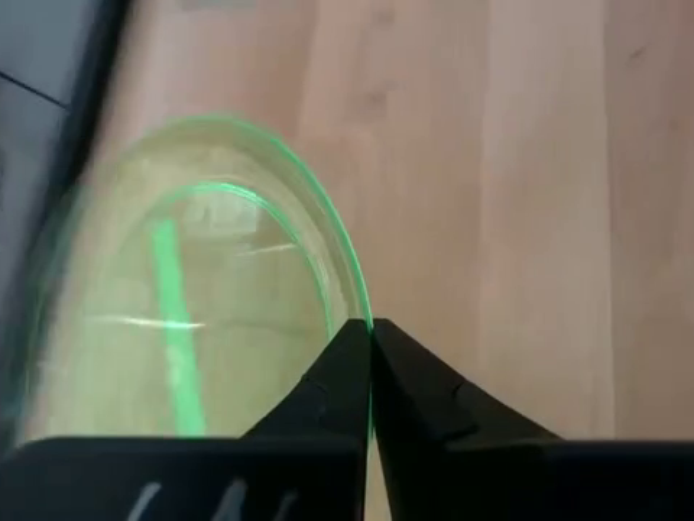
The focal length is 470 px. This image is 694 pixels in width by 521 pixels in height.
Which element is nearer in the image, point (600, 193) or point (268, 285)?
point (600, 193)

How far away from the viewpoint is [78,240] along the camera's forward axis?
287mm

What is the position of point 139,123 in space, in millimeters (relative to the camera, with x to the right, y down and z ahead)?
(-133, -87, 294)

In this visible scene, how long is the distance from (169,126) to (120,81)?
73 millimetres

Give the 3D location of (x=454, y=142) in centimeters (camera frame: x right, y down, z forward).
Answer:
(4.6, -5.1, 20.5)

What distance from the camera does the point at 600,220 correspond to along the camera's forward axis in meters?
0.173

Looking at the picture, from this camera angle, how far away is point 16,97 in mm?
2030

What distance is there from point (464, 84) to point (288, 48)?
0.348 feet

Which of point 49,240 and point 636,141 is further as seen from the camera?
point 49,240

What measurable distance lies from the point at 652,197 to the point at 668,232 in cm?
1.4

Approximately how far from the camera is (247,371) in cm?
21.0

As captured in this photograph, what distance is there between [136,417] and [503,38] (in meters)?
0.251

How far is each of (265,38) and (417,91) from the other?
0.107 m

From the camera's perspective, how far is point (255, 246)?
8.81 inches

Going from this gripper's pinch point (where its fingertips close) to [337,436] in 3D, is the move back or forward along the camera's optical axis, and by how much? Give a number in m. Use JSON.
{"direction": "back", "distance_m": 0.053}

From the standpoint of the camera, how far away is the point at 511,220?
0.610ft

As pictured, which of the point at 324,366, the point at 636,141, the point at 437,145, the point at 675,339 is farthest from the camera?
the point at 437,145

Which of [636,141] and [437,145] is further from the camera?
[437,145]

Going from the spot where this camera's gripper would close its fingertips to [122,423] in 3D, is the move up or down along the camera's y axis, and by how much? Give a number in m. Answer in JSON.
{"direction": "down", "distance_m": 0.064}

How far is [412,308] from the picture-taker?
0.192 meters

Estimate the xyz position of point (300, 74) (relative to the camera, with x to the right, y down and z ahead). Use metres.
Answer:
(-0.026, -0.100, 0.251)

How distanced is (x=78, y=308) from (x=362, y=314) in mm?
182

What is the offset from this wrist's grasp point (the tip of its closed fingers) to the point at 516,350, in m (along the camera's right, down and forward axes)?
(0.056, 0.013, 0.063)

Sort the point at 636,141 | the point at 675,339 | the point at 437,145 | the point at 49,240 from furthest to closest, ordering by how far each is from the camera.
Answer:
the point at 49,240 → the point at 437,145 → the point at 636,141 → the point at 675,339

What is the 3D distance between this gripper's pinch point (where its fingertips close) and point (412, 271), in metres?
0.090

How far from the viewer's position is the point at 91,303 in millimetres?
268

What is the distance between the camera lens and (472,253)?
0.619 ft
